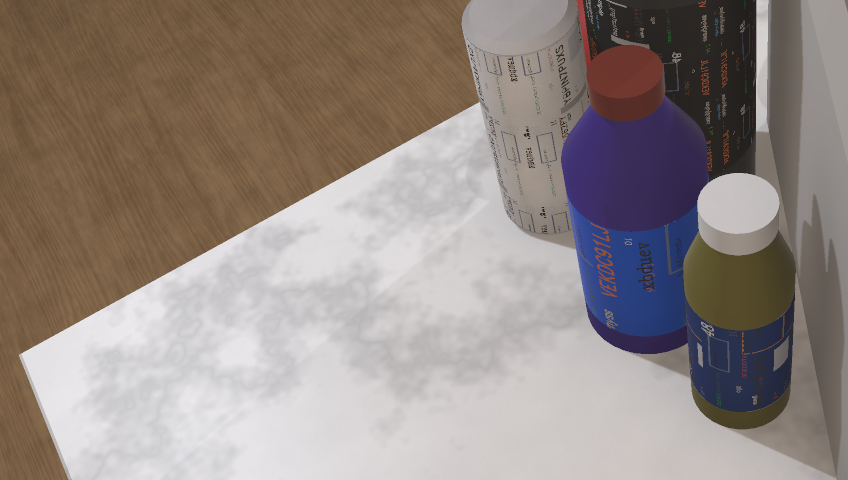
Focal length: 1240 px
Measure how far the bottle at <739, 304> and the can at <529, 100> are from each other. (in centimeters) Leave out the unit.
14.3
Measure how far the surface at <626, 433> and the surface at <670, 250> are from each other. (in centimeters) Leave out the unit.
9.1
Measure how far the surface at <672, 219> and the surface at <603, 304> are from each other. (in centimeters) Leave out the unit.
7.1
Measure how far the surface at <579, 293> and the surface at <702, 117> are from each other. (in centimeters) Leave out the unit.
11.0
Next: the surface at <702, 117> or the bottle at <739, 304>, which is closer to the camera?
bottle at <739, 304>
